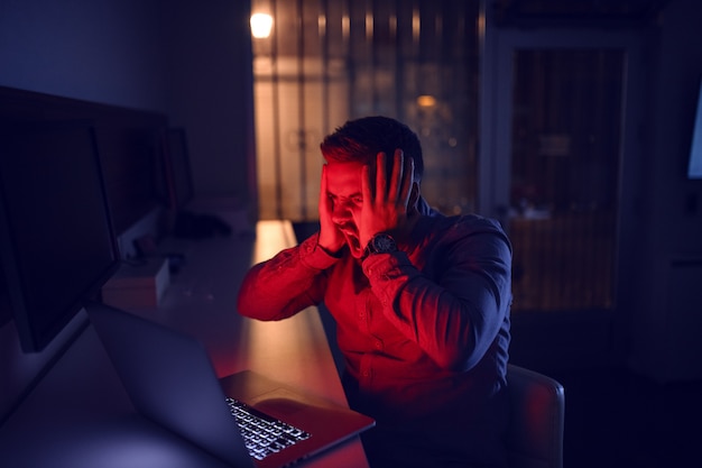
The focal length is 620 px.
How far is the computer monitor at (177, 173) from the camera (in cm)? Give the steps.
Edges: (172, 126), (183, 207)
True span ≈ 38.4 cm
Span in pixels = sqrt((183 - 172)^2 + (207 - 126)^2) = 82 px
Distance = focal length * true span / span in pixels = 620 * 38.4 / 82 = 290.3 cm
